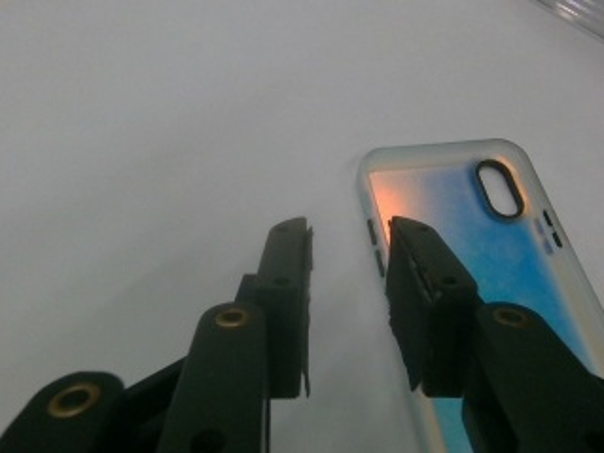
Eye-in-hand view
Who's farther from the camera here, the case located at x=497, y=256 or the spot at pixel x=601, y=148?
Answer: the spot at pixel x=601, y=148
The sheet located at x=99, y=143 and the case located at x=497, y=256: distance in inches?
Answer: approximately 6.6 inches
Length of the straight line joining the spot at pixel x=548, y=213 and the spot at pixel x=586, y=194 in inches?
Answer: approximately 0.9 inches
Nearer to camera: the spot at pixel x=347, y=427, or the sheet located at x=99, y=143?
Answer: the spot at pixel x=347, y=427
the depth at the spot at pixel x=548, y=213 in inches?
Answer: approximately 6.8 inches
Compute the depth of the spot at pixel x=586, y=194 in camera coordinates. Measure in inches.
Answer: approximately 7.0 inches
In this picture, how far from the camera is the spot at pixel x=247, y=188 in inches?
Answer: approximately 6.6 inches
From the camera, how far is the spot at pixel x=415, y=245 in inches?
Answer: approximately 3.5 inches
